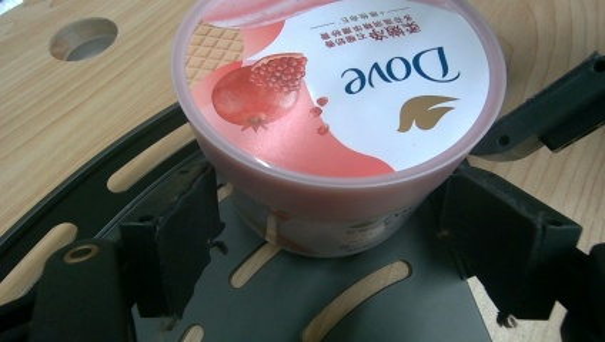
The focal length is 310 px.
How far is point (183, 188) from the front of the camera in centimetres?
7.7

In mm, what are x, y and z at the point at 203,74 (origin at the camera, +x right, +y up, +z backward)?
(-24, 24, -75)

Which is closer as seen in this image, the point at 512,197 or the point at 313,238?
the point at 512,197

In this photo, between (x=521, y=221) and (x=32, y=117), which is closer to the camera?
(x=521, y=221)

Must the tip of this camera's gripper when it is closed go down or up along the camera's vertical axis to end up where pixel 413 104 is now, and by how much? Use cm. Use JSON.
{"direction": "up", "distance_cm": 2.3}

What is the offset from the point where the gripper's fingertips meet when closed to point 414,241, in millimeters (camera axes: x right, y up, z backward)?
(43, -26, -33)

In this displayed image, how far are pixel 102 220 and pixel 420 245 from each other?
0.152 metres

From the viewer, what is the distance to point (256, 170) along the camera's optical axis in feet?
0.211

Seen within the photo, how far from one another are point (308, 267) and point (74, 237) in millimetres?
109

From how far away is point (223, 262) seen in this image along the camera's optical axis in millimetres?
144

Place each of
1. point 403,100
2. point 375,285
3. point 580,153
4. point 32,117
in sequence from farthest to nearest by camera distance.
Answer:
point 32,117 > point 580,153 > point 375,285 > point 403,100

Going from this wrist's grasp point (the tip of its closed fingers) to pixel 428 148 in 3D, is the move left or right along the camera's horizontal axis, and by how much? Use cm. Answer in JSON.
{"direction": "right", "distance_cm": 1.7}

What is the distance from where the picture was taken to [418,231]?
0.486ft

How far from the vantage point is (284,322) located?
131mm

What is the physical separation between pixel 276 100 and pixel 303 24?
0.026 meters

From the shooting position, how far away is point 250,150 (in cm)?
6.6

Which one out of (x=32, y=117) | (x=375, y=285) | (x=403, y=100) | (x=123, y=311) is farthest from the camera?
(x=32, y=117)

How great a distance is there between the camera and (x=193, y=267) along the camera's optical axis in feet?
0.261

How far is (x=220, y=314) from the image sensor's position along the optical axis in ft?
0.439

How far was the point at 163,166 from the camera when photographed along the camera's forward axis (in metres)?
0.162

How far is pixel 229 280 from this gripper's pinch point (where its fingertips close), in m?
0.066

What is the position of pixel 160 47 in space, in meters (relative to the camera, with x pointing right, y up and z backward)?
(-0.102, 0.089, -0.221)

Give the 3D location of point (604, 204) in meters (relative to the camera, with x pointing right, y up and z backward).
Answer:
(0.150, -0.017, -0.153)

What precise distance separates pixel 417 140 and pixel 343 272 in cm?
9.1

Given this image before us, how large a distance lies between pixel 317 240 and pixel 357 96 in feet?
0.143

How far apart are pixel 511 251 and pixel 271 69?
68mm

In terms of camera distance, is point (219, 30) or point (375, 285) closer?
point (219, 30)
